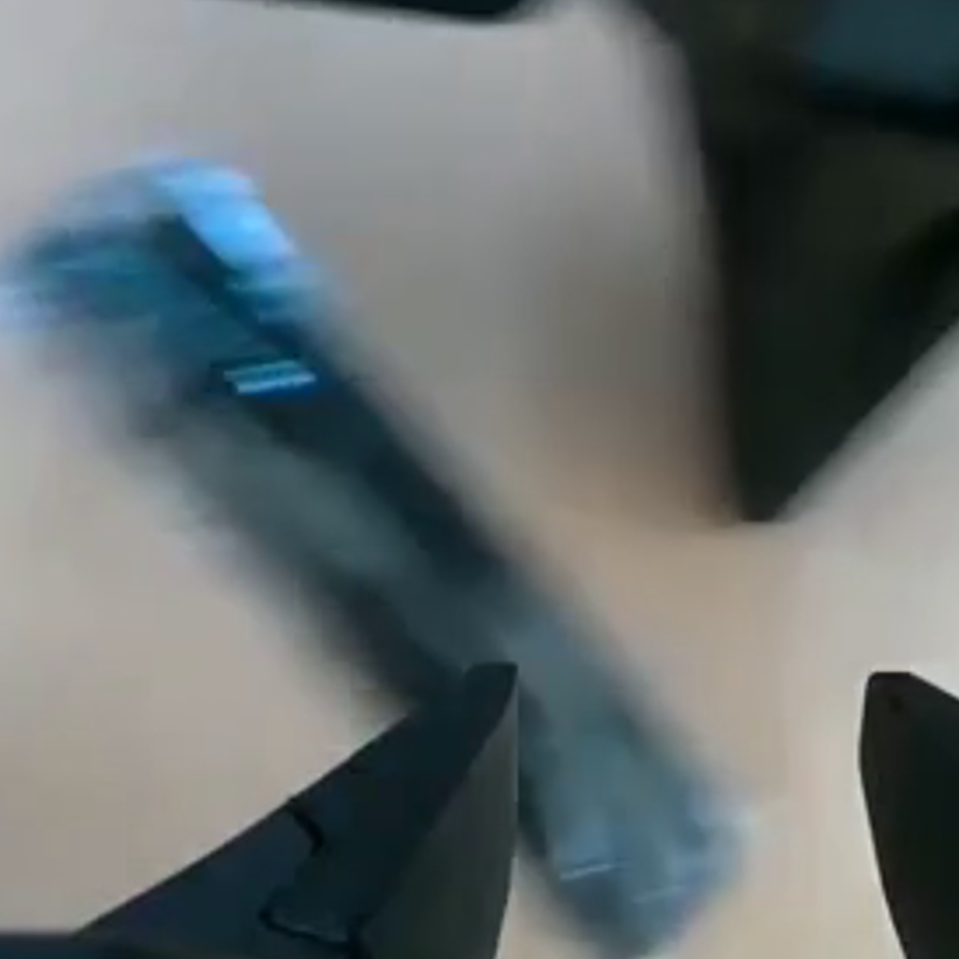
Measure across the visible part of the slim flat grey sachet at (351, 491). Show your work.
True span ≈ 12.9 cm
Endpoints: (72, 197), (722, 884)
Apparent span = √((722 - 72)² + (884 - 197)²) = 946 px
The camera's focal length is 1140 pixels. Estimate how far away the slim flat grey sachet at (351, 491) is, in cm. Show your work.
Depth = focal length · true span / apparent span = 1140 · 12.9 / 946 = 15.5 cm
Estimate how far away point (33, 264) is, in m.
0.146
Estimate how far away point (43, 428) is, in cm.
14.2
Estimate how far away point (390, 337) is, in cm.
16.2
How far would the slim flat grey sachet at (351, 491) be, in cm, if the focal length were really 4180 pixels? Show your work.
Depth = focal length · true span / apparent span = 4180 · 12.9 / 946 = 57.0 cm
